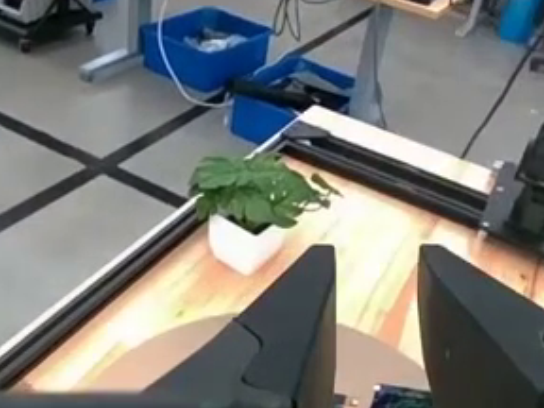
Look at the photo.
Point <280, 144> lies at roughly 0.9 m from the camera.
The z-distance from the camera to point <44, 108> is 2.6 m.
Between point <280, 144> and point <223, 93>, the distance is 2.1 m.
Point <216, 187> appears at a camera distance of 0.6 m.
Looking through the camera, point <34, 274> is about 1.8 m away.
